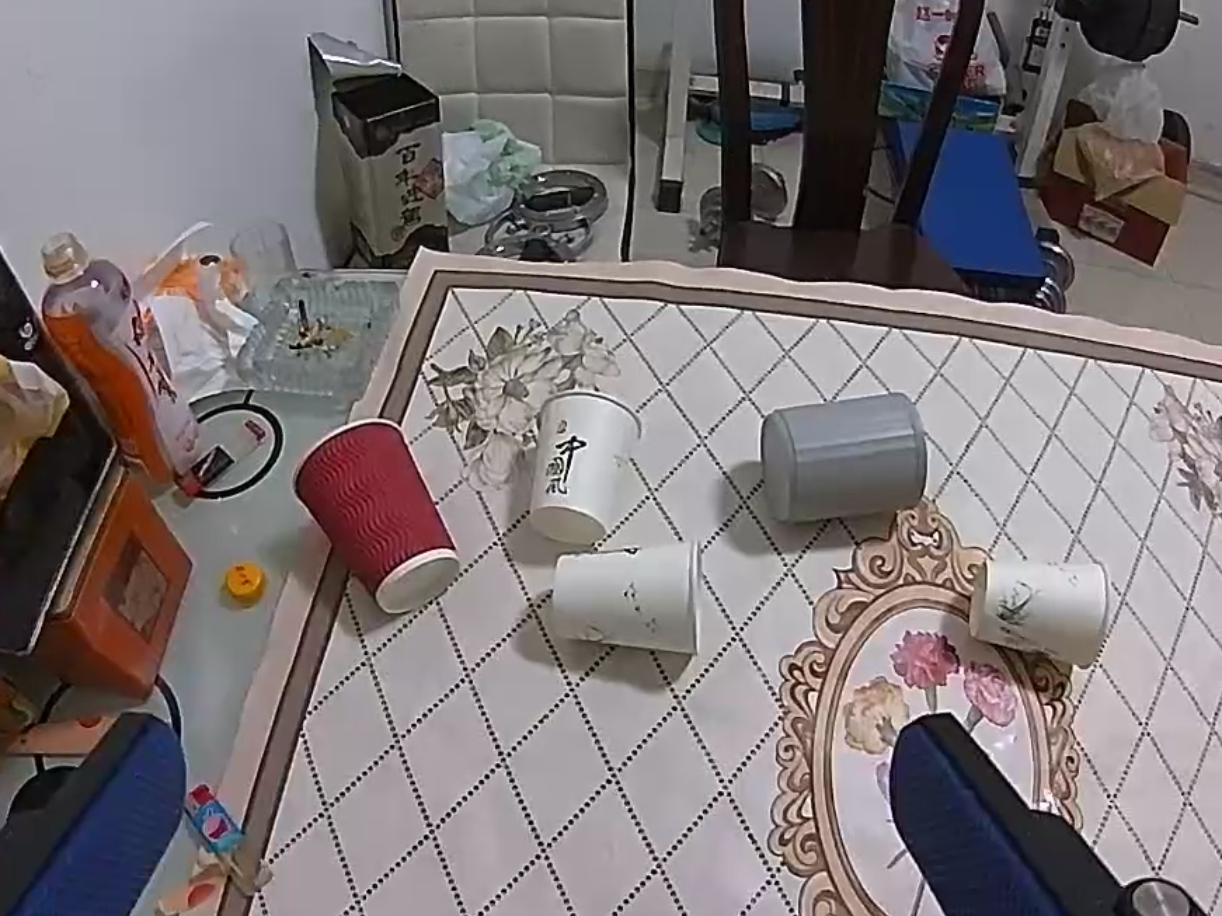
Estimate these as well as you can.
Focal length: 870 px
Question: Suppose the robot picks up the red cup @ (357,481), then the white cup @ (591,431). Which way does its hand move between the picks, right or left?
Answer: right

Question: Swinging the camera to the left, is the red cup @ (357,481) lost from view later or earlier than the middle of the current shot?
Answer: later

